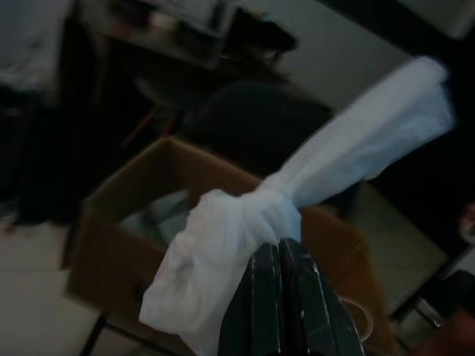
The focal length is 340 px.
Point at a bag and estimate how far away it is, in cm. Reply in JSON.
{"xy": [249, 230], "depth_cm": 11.0}
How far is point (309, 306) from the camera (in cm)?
7.4
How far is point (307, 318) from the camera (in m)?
0.072
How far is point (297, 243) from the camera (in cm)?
9.9
